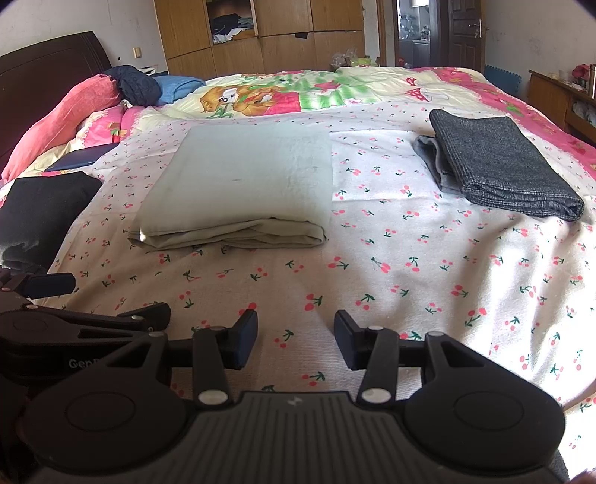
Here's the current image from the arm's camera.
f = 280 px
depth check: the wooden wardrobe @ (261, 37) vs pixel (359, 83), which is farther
wooden wardrobe @ (261, 37)
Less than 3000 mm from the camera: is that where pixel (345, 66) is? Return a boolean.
true
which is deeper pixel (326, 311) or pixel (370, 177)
pixel (370, 177)
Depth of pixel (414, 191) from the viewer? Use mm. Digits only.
293
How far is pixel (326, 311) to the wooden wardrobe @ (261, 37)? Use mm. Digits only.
2324
